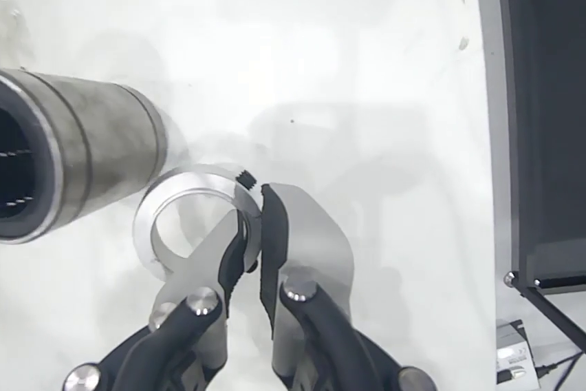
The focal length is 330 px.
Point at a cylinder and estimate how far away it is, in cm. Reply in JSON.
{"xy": [3, 135], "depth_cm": 10.7}
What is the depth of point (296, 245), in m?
0.103
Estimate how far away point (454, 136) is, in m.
0.127
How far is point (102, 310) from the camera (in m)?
0.185
